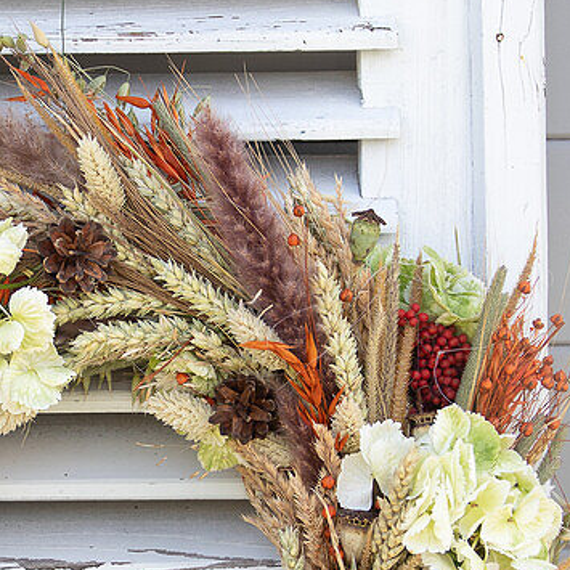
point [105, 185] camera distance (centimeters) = 62.6
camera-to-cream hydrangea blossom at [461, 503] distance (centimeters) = 59.9
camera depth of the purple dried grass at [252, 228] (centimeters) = 62.5
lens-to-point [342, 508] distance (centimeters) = 62.8
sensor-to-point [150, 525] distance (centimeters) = 69.3
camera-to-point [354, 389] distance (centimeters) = 62.5
